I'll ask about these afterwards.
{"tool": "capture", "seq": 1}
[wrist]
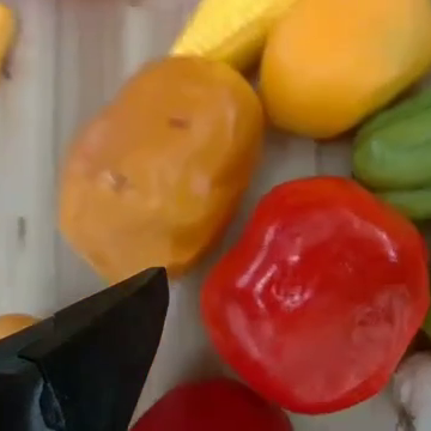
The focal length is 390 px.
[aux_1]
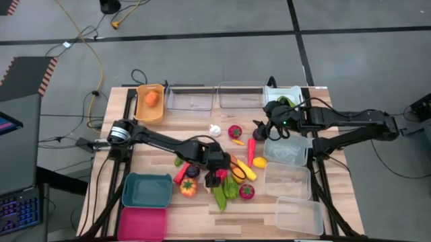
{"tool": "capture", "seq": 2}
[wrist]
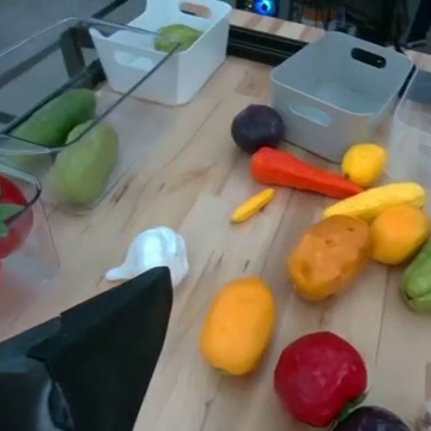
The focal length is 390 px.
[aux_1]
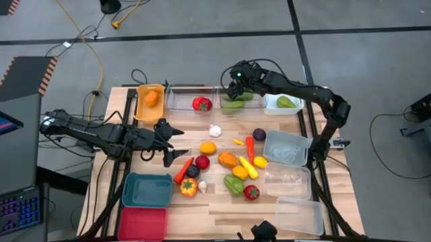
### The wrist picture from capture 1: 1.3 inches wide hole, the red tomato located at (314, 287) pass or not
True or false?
False

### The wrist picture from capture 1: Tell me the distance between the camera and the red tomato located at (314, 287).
About 4.6 inches

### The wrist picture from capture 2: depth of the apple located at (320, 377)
About 10.3 inches

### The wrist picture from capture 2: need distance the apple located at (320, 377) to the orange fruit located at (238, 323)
About 2.8 inches

